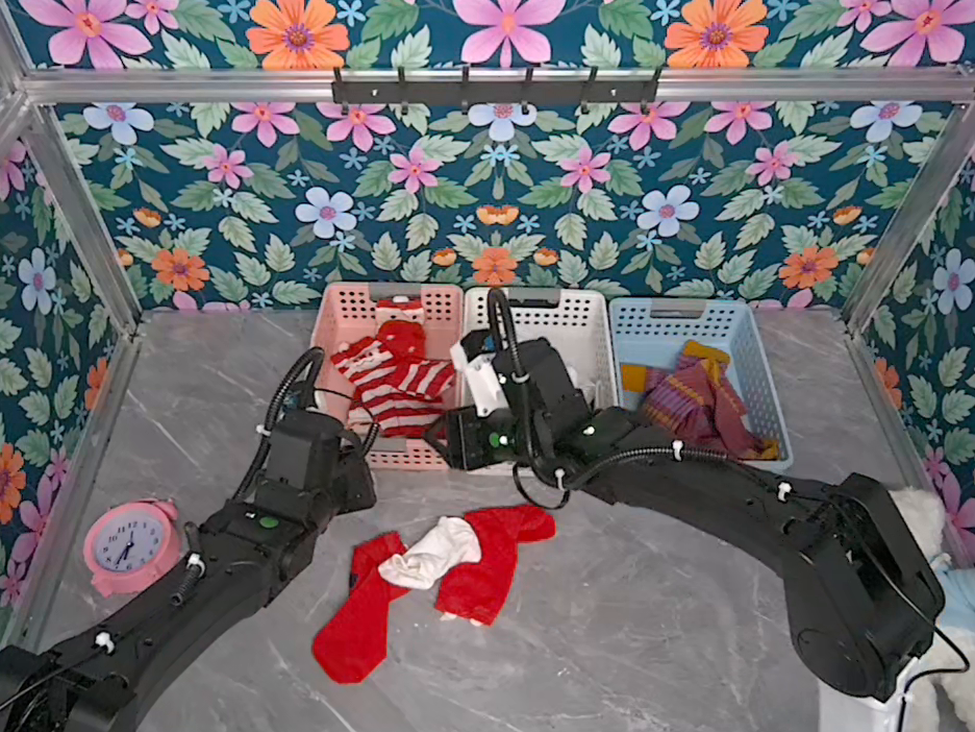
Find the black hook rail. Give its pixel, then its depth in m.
(645, 94), 0.937 m
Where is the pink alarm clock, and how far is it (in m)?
(124, 541), 0.943 m
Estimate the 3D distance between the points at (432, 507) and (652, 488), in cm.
43.7
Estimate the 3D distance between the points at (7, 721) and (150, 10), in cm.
78.4
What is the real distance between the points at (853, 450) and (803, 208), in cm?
35.7
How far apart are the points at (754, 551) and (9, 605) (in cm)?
89.1
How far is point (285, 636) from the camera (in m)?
0.899
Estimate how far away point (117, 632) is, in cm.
49.0
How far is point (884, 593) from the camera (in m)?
0.528
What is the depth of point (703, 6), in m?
0.891
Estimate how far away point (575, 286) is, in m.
1.218
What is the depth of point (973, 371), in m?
1.002
